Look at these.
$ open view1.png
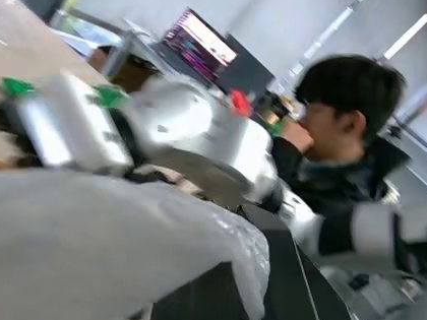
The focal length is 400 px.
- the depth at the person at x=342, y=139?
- 1027 millimetres
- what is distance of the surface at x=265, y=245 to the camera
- 73 millimetres
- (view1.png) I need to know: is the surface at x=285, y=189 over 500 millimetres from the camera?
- No
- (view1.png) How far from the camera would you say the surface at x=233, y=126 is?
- 291 millimetres
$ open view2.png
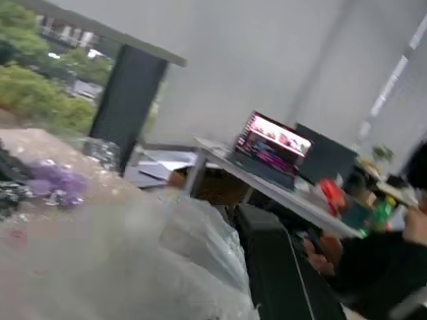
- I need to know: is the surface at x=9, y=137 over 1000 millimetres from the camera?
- No
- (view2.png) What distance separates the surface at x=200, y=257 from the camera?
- 71 millimetres
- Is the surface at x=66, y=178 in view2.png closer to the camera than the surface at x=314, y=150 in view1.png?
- Yes
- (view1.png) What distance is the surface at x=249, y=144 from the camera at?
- 295 millimetres
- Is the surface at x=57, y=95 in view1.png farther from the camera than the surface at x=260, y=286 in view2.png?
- Yes
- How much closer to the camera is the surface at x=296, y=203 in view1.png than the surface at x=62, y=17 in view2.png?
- 607 millimetres
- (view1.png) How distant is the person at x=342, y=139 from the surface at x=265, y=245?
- 1007 millimetres
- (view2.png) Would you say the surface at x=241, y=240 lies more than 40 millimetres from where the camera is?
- Yes
